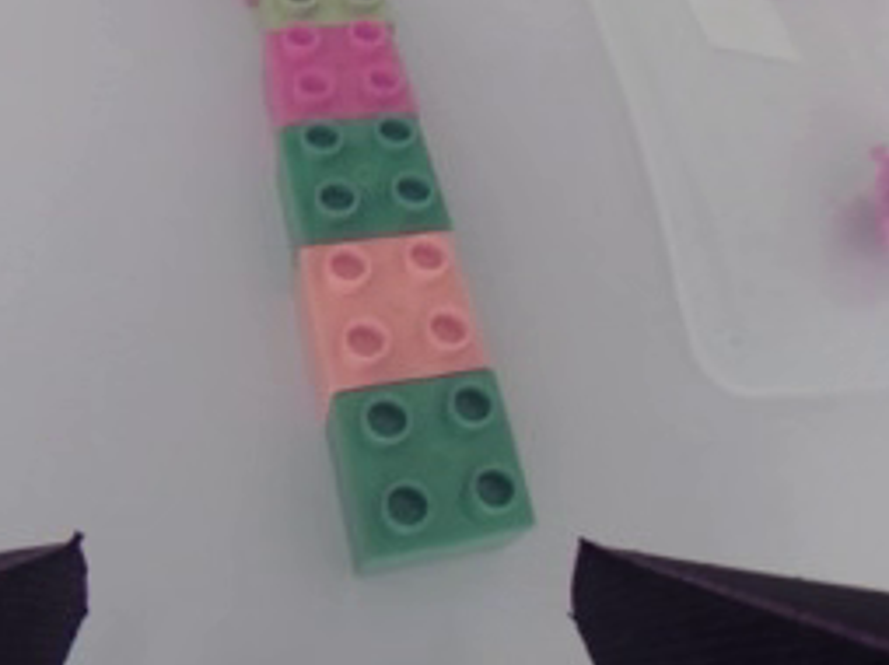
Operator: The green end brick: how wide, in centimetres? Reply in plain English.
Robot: A grasp on the green end brick requires a jaw opening of about 3.3 cm.
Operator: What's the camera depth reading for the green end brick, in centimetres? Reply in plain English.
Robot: Along the camera's viewing axis, the green end brick is 14.1 cm out.
